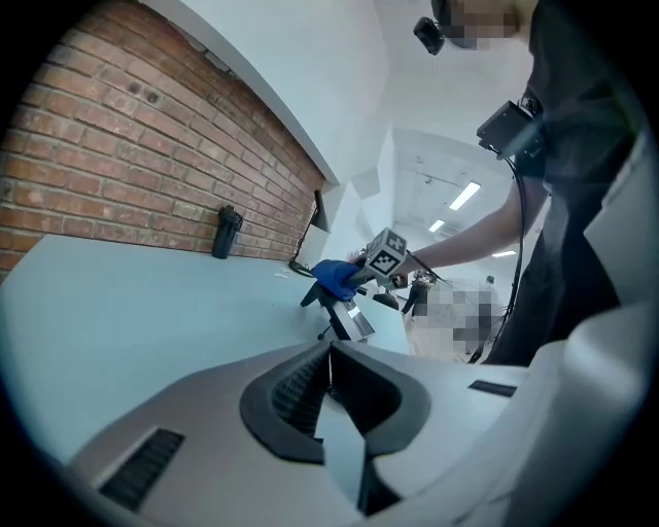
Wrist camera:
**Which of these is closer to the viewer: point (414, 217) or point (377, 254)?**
point (377, 254)

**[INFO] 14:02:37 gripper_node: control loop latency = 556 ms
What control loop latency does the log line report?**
556 ms

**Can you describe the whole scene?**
A gripper with dark jaws fills the bottom of a fisheye view, above a pale table beside a red brick wall. A dark bottle-like object stands by the wall, and a person in dark clothing on the right reaches out with a device bearing a black-and-white marker cube. Behind them is a white room with bright ceiling lights and blurred-out areas.

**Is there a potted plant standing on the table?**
No, there isn't.

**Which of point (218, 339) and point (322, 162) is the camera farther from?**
point (322, 162)

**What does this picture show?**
A wide-angle view from a gripper over a pale table, with a person in dark clothing on the right holding another device and a brick wall on the left.

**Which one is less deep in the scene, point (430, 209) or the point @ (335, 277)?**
point @ (335, 277)

